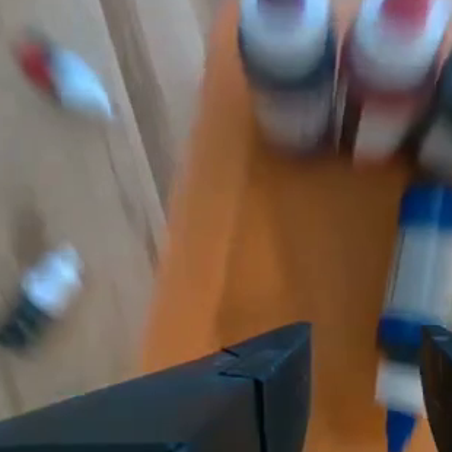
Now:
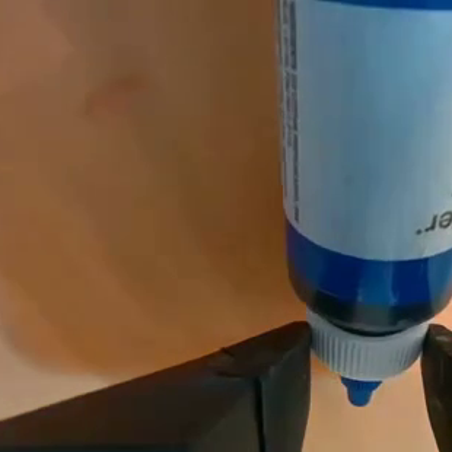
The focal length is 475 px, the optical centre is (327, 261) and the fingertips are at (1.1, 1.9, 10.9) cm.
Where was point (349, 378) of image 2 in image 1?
[390, 410]
